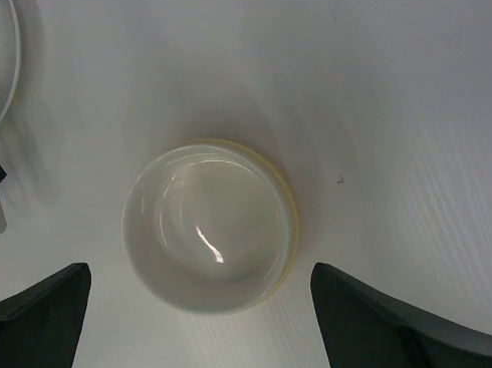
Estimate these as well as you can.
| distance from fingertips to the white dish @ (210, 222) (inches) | 5.9 |
